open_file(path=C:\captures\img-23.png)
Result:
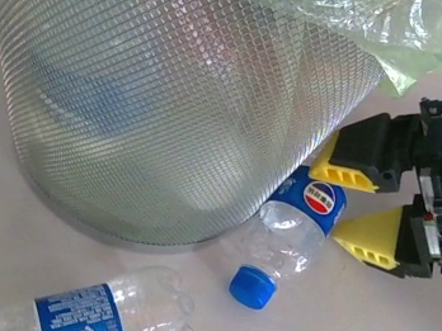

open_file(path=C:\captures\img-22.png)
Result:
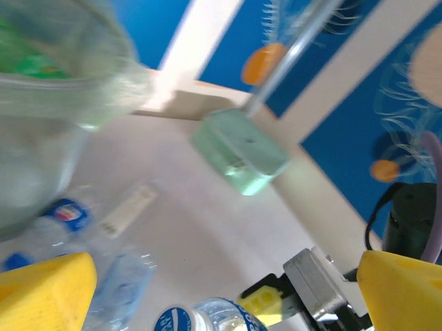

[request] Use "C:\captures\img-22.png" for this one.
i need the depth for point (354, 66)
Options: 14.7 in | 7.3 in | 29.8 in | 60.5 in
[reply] 29.8 in
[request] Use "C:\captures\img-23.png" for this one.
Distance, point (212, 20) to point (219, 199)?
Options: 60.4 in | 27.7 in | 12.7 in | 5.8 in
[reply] 5.8 in
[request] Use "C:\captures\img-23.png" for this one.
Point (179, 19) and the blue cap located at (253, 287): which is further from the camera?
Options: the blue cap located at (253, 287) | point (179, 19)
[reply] the blue cap located at (253, 287)
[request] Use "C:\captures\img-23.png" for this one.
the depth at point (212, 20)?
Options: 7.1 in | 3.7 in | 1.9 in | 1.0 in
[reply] 7.1 in
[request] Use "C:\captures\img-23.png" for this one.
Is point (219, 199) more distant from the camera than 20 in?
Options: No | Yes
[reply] No
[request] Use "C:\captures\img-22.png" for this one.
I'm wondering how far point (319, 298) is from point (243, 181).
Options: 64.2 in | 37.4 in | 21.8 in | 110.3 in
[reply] 21.8 in
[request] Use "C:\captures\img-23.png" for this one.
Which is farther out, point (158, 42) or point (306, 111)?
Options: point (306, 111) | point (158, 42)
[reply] point (306, 111)
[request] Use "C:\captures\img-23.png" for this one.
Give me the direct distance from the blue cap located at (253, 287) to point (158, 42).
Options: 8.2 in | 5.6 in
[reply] 8.2 in
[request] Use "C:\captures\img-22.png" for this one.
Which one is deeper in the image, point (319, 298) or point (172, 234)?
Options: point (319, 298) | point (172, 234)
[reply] point (172, 234)
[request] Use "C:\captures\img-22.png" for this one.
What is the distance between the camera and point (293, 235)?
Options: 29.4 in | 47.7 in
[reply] 29.4 in
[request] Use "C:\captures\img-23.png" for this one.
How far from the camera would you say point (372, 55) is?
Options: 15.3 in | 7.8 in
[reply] 7.8 in
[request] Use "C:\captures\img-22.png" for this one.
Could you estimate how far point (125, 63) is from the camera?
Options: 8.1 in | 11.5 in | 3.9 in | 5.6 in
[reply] 11.5 in
